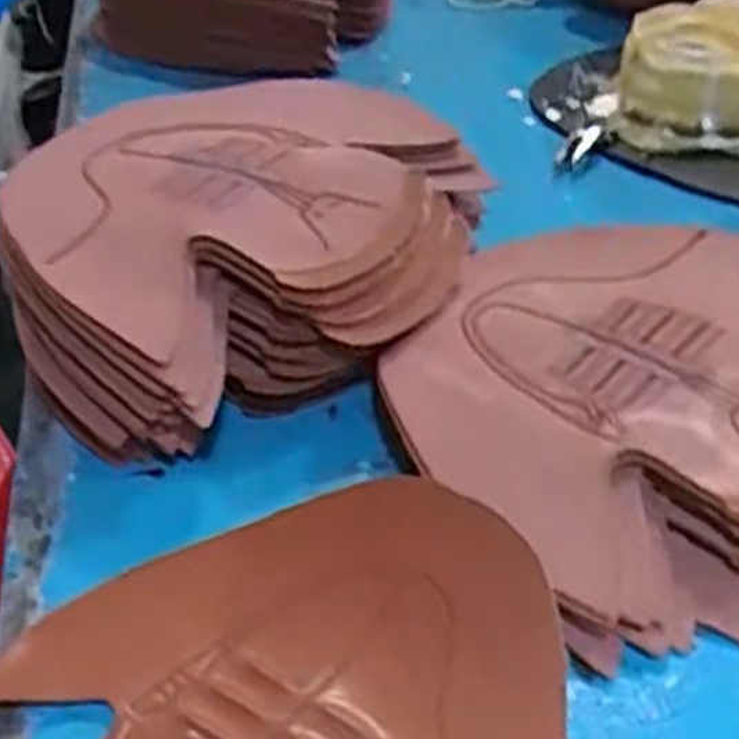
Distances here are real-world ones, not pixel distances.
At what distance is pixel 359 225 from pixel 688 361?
133mm

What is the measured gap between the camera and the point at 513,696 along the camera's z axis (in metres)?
0.326

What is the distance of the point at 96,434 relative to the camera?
418 mm

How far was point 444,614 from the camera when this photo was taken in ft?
1.147

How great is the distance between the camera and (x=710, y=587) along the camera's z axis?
1.172 ft

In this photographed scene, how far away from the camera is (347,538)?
1.224 feet

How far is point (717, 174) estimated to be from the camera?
0.591 metres

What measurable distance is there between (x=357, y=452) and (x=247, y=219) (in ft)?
0.329

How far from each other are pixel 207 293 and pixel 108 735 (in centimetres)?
17.4

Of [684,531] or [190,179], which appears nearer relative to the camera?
[684,531]

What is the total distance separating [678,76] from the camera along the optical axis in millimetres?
602

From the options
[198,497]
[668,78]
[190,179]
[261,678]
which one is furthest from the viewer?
[668,78]

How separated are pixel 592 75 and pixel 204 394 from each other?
0.398 meters

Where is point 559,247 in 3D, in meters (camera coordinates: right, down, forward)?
(0.080, -0.051, 0.476)

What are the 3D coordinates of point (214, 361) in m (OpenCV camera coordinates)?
(-0.057, -0.003, 0.406)

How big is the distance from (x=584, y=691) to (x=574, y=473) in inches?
2.93

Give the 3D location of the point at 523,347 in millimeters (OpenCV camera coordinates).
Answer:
(58, -8, 424)

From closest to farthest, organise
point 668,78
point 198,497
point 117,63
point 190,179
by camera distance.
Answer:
point 198,497 → point 190,179 → point 668,78 → point 117,63

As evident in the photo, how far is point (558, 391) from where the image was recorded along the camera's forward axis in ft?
1.319

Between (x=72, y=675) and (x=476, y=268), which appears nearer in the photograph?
(x=72, y=675)

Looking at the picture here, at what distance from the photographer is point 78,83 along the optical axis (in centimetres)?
71.8

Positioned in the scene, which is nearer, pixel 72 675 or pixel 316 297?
pixel 72 675

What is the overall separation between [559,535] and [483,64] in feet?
1.505
